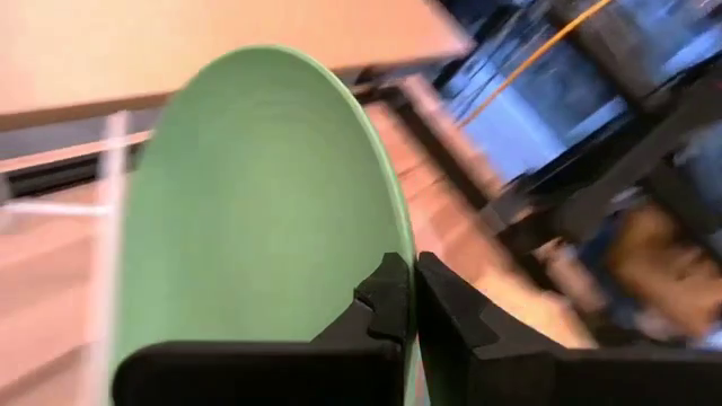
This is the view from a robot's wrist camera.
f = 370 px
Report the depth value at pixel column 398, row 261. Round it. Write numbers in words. Ten centimetres.
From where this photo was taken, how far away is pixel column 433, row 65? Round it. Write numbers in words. One hundred three centimetres.
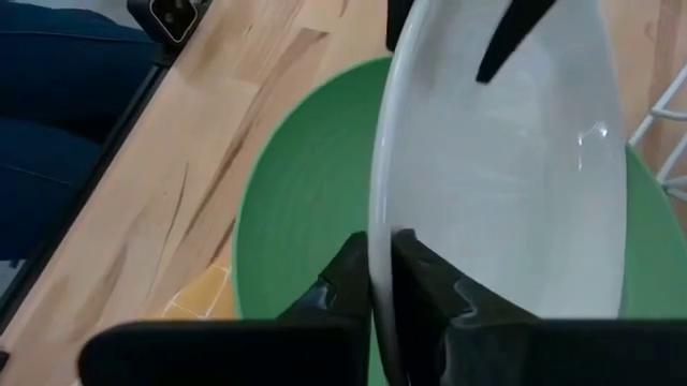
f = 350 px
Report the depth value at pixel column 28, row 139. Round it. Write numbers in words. Fifty-five centimetres.
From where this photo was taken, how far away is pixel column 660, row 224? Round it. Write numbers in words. Nineteen centimetres.
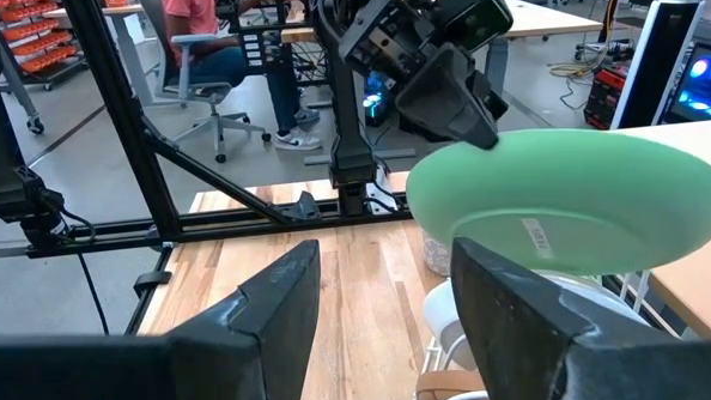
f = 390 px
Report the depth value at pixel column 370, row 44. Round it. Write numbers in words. Twenty-eight centimetres.
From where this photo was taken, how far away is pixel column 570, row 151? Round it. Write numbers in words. Twenty-five centimetres.
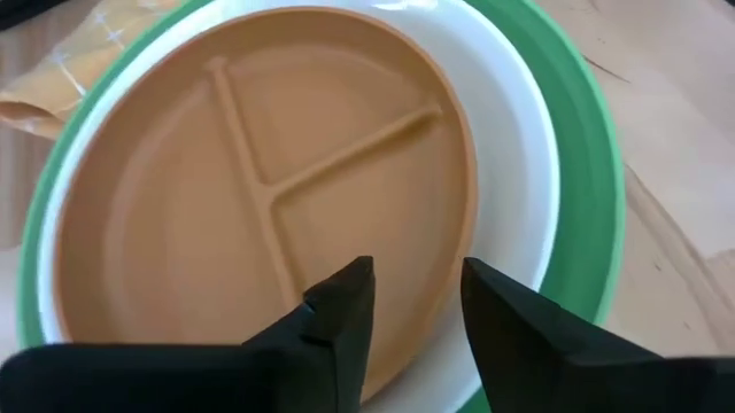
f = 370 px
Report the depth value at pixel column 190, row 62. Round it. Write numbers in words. Eighteen centimetres.
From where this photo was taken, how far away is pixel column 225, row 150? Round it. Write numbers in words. Eighteen centimetres.
